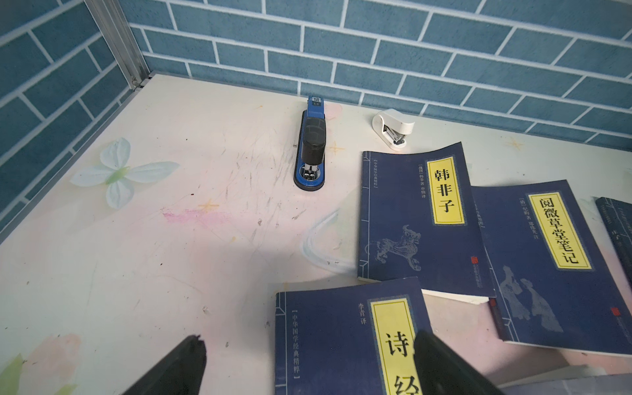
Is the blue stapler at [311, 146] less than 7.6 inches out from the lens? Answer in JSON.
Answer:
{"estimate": false}
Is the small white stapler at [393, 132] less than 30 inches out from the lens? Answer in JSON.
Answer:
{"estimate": true}
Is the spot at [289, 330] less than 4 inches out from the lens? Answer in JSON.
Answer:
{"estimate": false}
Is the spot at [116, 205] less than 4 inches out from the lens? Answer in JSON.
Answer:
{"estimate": false}
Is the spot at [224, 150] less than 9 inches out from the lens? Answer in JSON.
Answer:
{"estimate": false}
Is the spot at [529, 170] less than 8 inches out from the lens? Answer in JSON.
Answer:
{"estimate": false}
